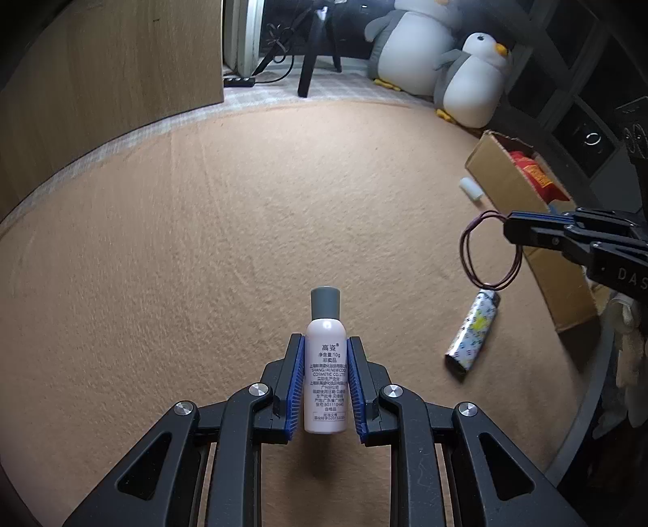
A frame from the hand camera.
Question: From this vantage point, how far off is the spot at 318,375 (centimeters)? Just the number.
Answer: 10.7

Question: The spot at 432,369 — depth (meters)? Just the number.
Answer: 0.152

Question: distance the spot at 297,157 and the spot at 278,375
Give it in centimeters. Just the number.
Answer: 20.1

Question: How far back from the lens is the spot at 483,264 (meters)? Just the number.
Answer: 0.204

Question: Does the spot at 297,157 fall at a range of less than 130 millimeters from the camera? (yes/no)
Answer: No.

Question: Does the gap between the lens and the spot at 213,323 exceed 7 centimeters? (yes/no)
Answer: Yes.

